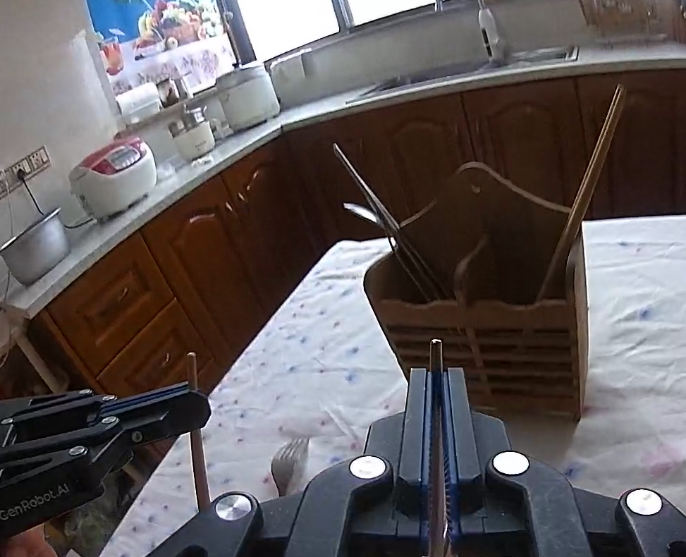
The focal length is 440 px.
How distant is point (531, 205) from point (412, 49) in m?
1.689

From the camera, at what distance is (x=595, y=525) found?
0.059 metres

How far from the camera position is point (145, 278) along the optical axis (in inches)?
44.87

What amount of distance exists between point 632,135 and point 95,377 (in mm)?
1609

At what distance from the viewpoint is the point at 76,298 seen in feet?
3.139

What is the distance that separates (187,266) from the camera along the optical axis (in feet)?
4.156

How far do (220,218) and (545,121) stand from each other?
1048 millimetres

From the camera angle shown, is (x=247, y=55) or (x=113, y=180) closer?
(x=113, y=180)

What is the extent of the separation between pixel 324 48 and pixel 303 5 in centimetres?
34.1

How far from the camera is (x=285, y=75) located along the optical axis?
2.000 m

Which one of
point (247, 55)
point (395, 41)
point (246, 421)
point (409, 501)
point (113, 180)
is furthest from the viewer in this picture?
point (247, 55)

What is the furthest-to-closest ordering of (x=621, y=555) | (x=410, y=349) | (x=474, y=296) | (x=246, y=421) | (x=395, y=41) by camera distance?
(x=395, y=41) → (x=246, y=421) → (x=410, y=349) → (x=474, y=296) → (x=621, y=555)

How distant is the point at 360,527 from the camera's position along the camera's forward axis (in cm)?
7.2

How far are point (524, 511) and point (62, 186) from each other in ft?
5.671

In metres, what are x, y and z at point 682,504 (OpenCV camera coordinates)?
(0.205, 0.150, 0.183)

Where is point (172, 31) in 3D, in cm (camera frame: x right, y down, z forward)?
(-91.3, -119.1, 179.2)

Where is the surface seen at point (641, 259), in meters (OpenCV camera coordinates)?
(0.313, -0.018, 0.379)

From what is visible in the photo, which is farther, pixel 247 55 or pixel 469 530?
pixel 247 55

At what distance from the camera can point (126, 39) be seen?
158.6 cm

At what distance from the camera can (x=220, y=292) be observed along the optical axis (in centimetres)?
137.8

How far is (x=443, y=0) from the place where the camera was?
4.878ft

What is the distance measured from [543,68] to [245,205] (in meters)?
1.046

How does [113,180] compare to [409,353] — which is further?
[113,180]
